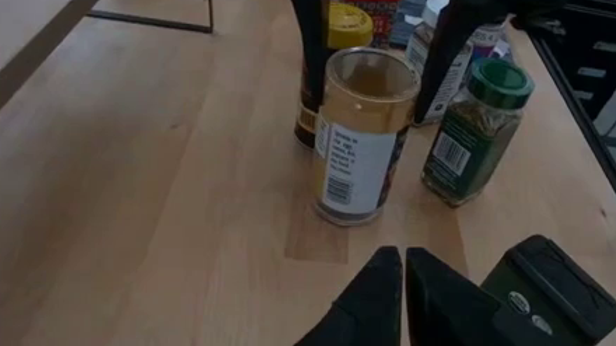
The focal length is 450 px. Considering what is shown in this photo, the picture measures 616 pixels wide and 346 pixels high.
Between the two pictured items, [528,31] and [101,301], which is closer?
[101,301]

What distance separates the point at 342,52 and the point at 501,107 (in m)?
0.11

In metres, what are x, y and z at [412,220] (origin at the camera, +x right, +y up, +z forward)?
(0.079, -0.036, 0.336)

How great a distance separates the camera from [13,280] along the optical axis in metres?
0.28

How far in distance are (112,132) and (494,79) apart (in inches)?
11.35

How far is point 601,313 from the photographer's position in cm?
19.7

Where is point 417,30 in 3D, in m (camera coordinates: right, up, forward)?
(0.094, 0.121, 0.380)

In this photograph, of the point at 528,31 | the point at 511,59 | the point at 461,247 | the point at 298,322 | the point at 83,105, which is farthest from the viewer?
the point at 528,31

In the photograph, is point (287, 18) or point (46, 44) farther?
point (287, 18)

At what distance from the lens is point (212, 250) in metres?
0.30

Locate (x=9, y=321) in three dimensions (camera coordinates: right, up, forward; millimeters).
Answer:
(-159, -80, 260)

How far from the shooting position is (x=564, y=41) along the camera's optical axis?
0.66 metres

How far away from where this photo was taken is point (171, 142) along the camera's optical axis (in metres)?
0.37

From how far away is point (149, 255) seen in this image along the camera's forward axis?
29.6 centimetres

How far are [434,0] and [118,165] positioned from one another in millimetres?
279

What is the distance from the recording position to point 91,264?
289mm

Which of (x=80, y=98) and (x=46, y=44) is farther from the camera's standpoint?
(x=80, y=98)

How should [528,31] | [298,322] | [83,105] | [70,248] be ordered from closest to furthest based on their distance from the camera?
1. [298,322]
2. [70,248]
3. [83,105]
4. [528,31]

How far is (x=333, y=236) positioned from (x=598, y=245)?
214 millimetres

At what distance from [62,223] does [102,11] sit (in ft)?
0.93

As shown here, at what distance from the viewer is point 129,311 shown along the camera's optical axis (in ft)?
0.88

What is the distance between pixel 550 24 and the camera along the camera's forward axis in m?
0.63

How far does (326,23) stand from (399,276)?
220 millimetres
